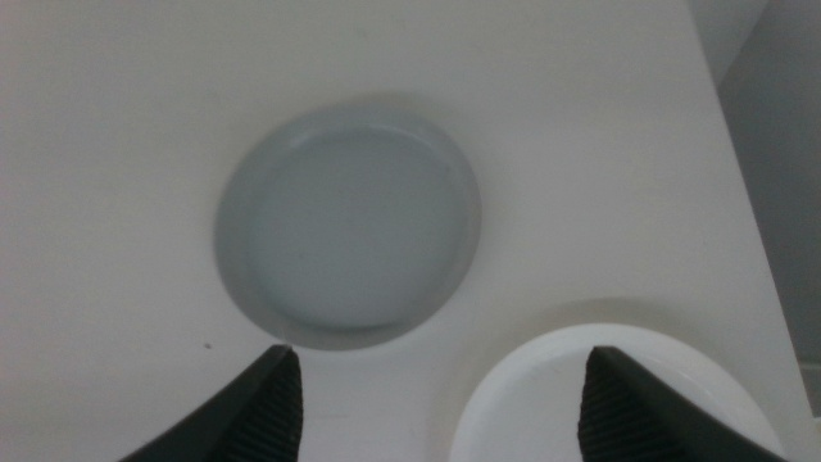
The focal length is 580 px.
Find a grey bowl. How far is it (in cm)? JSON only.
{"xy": [349, 238], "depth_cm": 41.5}
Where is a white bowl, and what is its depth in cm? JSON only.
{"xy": [539, 404], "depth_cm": 36.5}
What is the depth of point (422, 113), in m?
0.447
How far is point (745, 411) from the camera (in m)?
0.346
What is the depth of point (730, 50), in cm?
67.3
